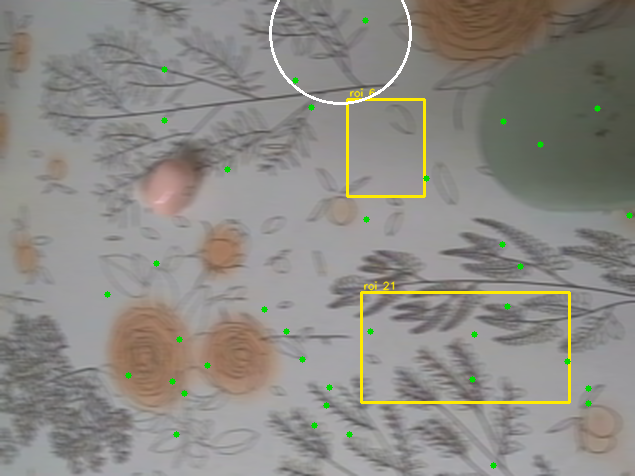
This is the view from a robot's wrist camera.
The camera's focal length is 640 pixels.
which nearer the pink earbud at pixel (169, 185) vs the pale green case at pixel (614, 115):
The pale green case
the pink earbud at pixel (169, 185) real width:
1.6 centimeters
